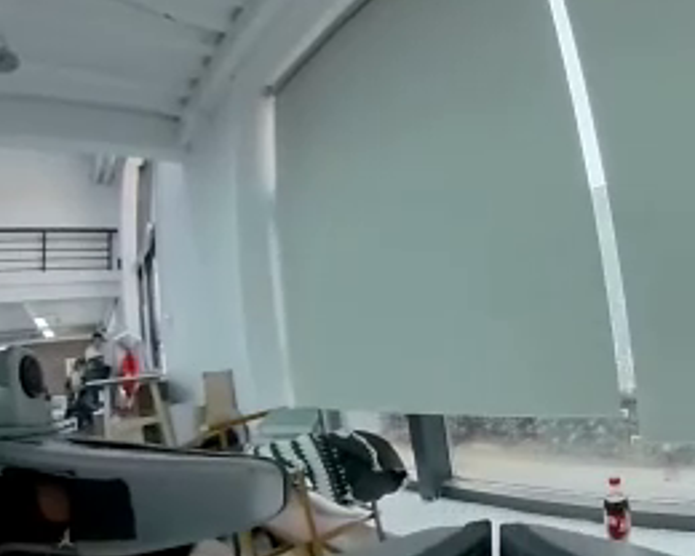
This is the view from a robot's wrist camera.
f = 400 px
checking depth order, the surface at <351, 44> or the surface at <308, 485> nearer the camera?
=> The surface at <308, 485>.
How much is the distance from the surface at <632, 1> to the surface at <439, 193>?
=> 2.9ft.
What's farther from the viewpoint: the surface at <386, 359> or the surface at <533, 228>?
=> The surface at <386, 359>.
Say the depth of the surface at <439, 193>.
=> 4.7ft.
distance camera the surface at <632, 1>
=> 2.8ft.
